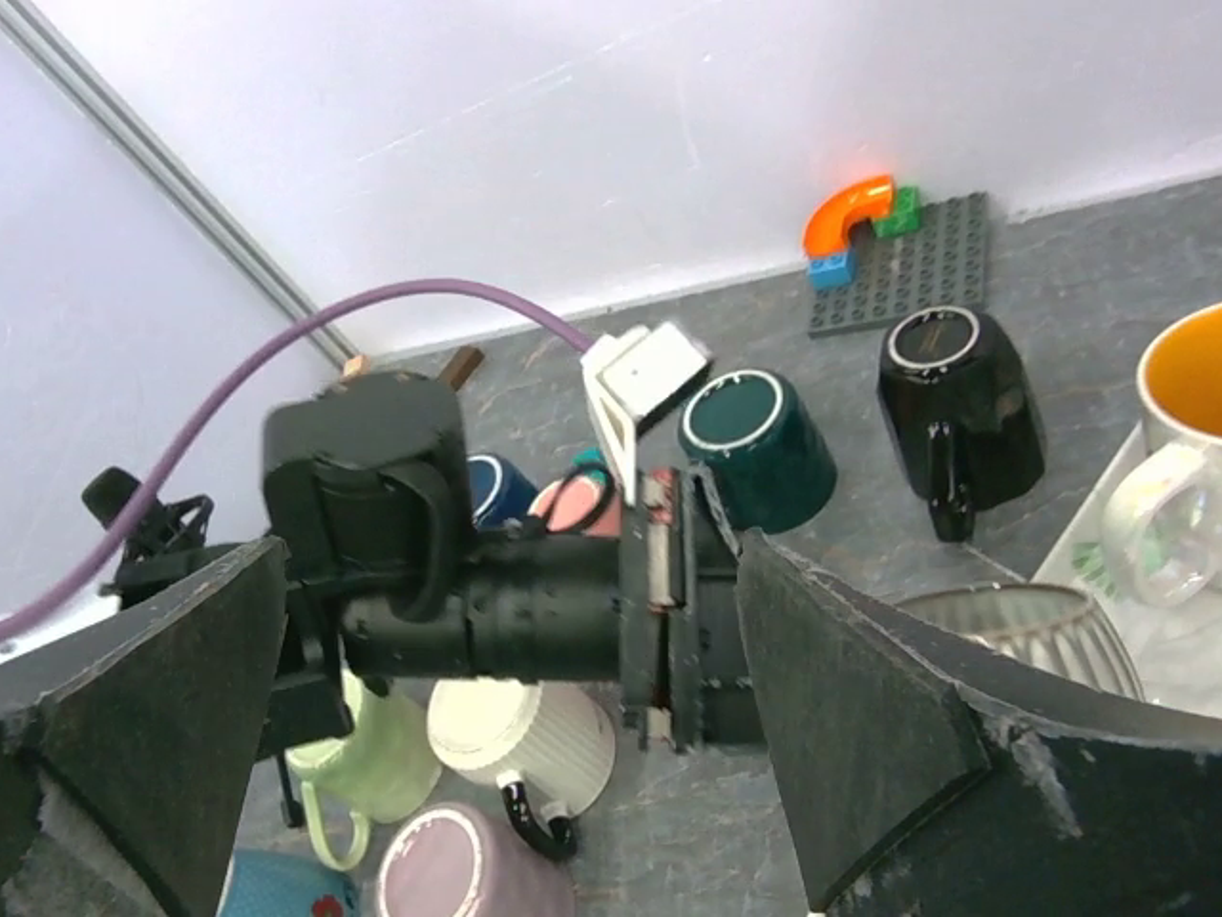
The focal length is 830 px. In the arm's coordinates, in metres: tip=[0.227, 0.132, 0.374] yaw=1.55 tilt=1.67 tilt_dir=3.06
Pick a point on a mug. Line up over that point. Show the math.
Mug: pixel (1217, 514)
Going straight down, the gripper lands: below the picture
Offset right in the picture ≈ 0.180 m
Offset up in the picture ≈ 0.148 m
Picture right, in the arm's axes = (cos(yaw), sin(yaw)) = (cos(1.55), sin(1.55)) = (0.021, 1.000)
Picture up, in the arm's axes = (-sin(yaw), cos(yaw)) = (-1.000, 0.021)
Move = offset right * picture right + offset up * picture up = 0.180 * (0.021, 1.000) + 0.148 * (-1.000, 0.021) = (-0.144, 0.183) m
New position = tip + move = (0.227, 0.132) + (-0.144, 0.183) = (0.083, 0.315) m
Length of the move = sqrt((-0.144)^2 + 0.183^2) = 0.233 m
Lined up to begin with (within 0.02 m)? 0.233 >= 0.02, so no
